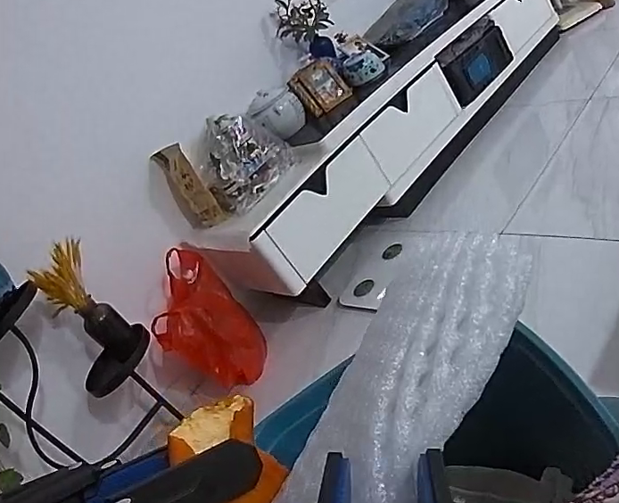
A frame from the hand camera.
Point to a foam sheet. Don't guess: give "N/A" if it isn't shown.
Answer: (x=433, y=358)
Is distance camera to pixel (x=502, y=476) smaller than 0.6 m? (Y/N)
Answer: Y
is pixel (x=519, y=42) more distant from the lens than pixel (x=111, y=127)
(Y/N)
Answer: Y
